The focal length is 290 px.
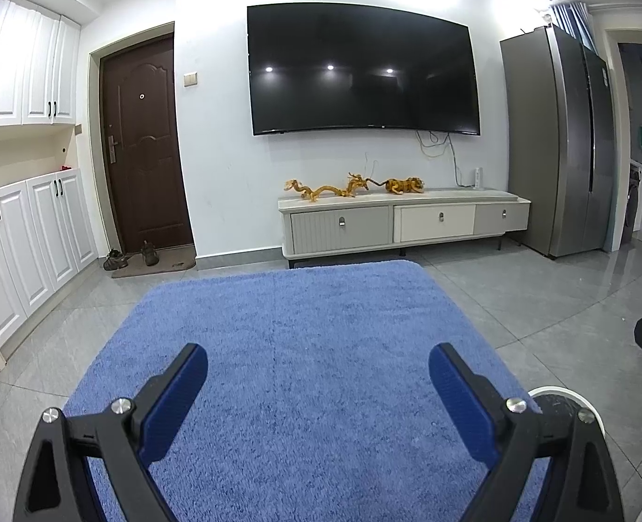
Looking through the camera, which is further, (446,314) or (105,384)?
(446,314)

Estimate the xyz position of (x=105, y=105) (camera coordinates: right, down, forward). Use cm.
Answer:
(-193.7, -141.4, 174.8)

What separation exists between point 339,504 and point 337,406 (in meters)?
0.112

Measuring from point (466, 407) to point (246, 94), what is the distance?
182.0 cm

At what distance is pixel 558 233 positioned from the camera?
151.9 centimetres

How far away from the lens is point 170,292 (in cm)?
53.3

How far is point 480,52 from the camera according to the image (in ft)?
5.038

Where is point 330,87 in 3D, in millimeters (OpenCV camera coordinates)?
(58, -1030, 1477)

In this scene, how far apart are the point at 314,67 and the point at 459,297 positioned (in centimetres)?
151.8

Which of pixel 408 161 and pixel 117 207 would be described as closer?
pixel 408 161

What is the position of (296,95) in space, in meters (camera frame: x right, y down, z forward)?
(-0.141, -0.959, 1.467)

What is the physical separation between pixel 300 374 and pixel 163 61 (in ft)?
8.730

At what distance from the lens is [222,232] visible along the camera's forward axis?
1.771 meters

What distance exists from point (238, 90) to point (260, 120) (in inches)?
10.44

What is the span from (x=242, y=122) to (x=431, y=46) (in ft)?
4.480

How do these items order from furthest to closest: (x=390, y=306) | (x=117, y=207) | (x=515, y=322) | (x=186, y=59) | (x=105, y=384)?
(x=117, y=207)
(x=186, y=59)
(x=515, y=322)
(x=390, y=306)
(x=105, y=384)

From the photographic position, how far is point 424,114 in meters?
1.616

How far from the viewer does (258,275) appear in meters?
0.577

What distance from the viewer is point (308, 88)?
1.462 m

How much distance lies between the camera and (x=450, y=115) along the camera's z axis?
5.363ft

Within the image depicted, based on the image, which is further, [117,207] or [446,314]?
[117,207]

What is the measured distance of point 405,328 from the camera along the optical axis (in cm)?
38.7

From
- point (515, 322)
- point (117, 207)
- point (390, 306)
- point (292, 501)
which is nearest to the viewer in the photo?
point (292, 501)
